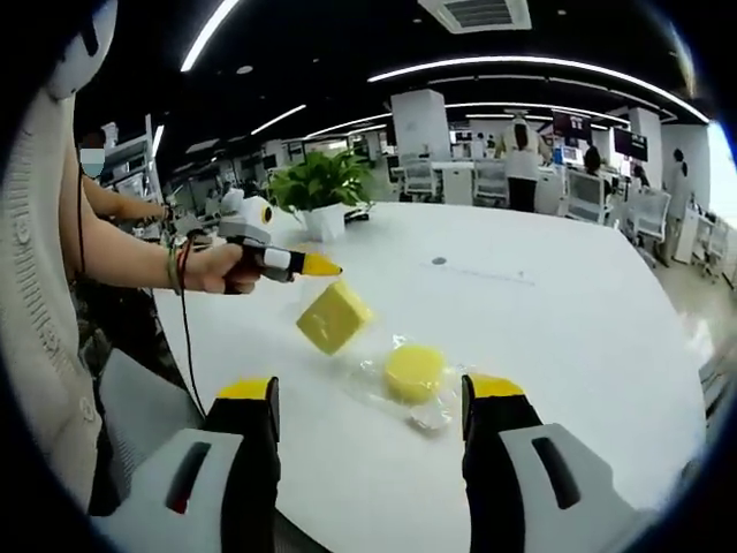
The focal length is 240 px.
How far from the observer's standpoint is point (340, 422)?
266mm

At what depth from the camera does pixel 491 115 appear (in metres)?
4.815

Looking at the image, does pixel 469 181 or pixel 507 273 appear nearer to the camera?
pixel 507 273

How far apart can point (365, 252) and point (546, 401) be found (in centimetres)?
60.5

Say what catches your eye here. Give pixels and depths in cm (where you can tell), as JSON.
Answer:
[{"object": "round block", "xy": [415, 371], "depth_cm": 28.2}, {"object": "worktop", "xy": [576, 335]}]

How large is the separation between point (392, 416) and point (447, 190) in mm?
3249

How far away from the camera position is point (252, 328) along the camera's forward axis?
1.536 feet

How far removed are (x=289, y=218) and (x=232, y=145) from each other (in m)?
5.523

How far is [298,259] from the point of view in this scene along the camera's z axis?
0.297 metres

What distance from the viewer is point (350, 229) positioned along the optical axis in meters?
0.959

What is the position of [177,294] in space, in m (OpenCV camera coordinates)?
(-0.273, 0.031, 0.264)

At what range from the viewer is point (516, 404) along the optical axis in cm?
6.9

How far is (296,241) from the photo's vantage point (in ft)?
3.119

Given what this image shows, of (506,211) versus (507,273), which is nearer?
(507,273)

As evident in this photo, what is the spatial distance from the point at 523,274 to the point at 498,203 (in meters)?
2.779

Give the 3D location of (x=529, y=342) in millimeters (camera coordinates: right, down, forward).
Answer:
(254, 113, 318)

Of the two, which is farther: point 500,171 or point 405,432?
point 500,171

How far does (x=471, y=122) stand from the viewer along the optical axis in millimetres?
5156
